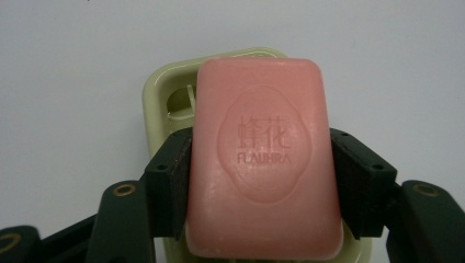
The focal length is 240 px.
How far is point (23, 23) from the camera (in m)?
0.18
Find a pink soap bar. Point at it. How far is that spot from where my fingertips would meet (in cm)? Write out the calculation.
Where the fingertips would meet: pixel (252, 147), depth ~ 11.4 cm
Pink soap bar: pixel (263, 214), depth ~ 7.5 cm
Ahead = object depth - fingertip depth = 7.5 - 11.4 = -3.9 cm
Right of the fingertips ~ 0.0 cm
Down from the fingertips ~ 1.9 cm
Distance = sqrt(ahead**2 + right**2 + down**2) = sqrt((-3.9)**2 + 0.0**2 + 1.9**2) = 4.3 cm
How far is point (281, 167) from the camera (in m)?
0.08
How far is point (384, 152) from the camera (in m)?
0.15
